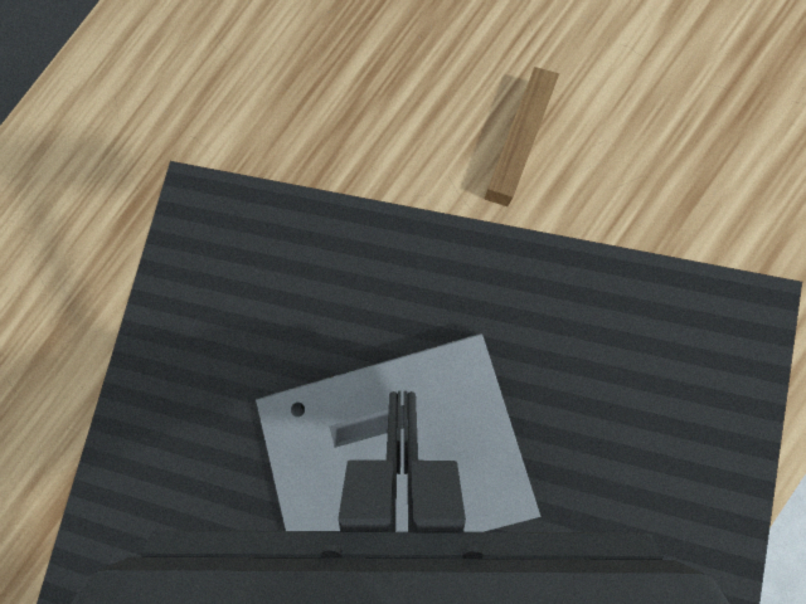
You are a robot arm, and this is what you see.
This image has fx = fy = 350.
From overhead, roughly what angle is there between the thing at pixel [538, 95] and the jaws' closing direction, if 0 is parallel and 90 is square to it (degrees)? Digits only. 69
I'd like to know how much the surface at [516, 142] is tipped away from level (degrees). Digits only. 0
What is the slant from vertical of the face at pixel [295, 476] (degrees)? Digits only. 90
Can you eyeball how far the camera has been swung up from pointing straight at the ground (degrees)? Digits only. 8
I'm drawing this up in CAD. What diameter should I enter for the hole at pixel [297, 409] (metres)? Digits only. 0.008
